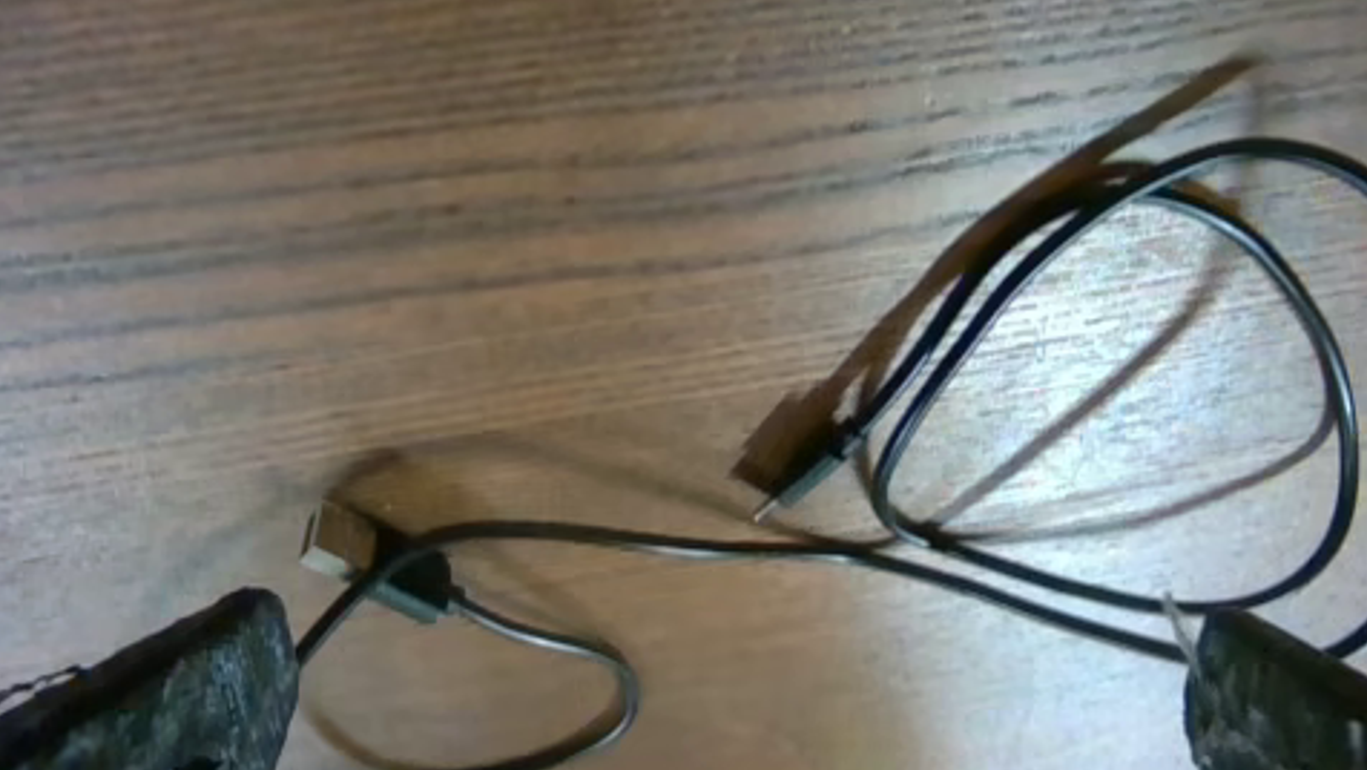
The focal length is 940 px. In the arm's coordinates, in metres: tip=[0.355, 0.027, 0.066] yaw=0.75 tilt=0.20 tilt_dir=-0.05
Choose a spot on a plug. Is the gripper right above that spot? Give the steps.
Plug: pixel (351, 541)
Going straight down, the gripper lands at: (691, 275)
Offset right in the picture ≈ -0.066 m
Offset up in the picture ≈ -0.050 m
Picture right, in the arm's axes = (cos(yaw), sin(yaw)) = (cos(0.75), sin(0.75)) = (0.732, 0.682)
Picture up, in the arm's axes = (-sin(yaw), cos(yaw)) = (-0.682, 0.732)
Move = offset right · picture right + offset up · picture up = -0.066 · (0.732, 0.682) + (-0.050) · (-0.682, 0.732) = (-0.014, -0.082) m
Goal = tip + move = (0.355, 0.027) + (-0.014, -0.082) = (0.341, -0.055) m
Distance to move = √((-0.014)² + (-0.082)²) = 0.083 m
Lined up (within 0.02 m)? 0.083 ≥ 0.02, so no
